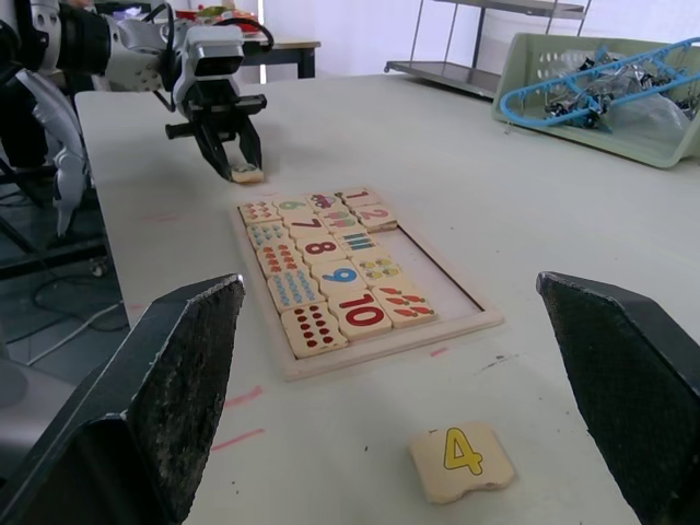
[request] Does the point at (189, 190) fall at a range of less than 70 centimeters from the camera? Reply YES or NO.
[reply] YES
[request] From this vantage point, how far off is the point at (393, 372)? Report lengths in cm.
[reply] 20.9 centimeters
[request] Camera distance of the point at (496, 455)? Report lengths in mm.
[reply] 168 millimeters
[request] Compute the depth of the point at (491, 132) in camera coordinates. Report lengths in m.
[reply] 0.554 meters
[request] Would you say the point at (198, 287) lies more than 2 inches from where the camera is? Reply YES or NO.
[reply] YES
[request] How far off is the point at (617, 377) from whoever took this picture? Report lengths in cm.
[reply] 7.2 centimeters
